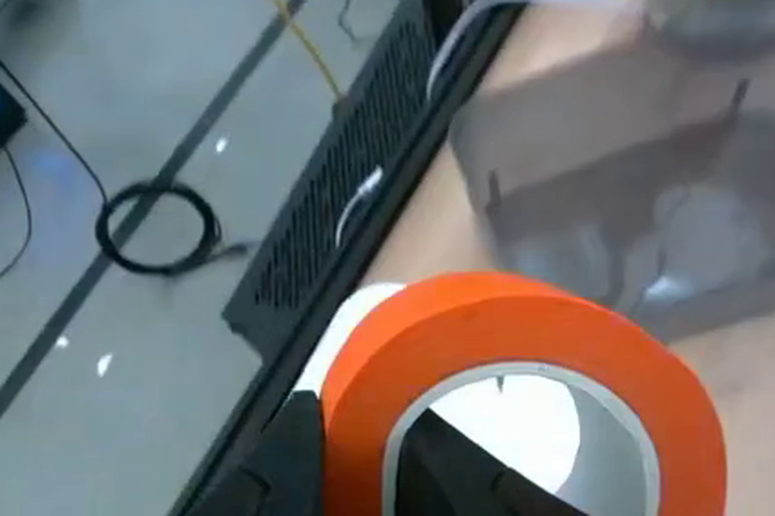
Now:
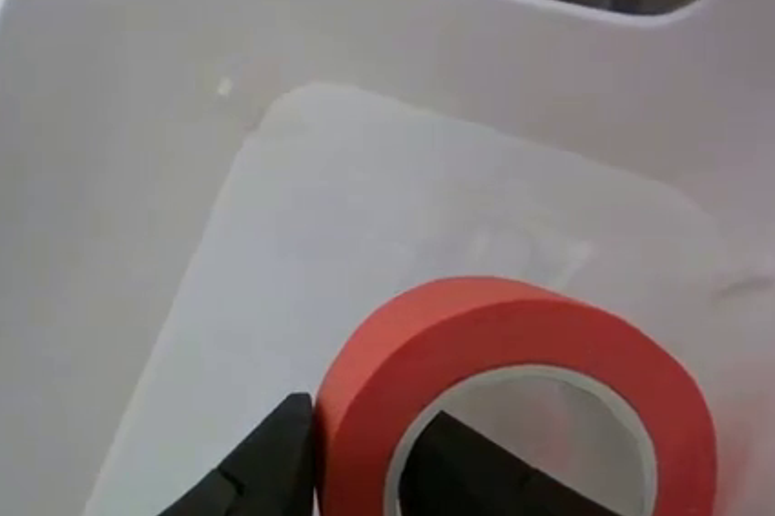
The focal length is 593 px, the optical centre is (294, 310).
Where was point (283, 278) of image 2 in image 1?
hidden
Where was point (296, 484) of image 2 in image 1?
on the gripper
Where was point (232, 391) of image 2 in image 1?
hidden
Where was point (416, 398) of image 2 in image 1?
moved
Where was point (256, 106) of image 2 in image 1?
hidden
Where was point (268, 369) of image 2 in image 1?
hidden
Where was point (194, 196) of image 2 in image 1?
hidden
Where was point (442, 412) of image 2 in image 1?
on the gripper
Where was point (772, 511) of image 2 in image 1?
out of view
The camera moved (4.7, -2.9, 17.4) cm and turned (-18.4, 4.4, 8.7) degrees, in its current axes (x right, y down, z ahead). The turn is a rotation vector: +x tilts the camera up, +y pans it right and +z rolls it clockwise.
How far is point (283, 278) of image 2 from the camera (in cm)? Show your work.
In image 1: hidden, so can't triangulate
Depth ≈ 14.8 cm
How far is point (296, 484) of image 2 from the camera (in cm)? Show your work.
In image 1: it moves with the camera, so can't triangulate
Depth ≈ 7.2 cm
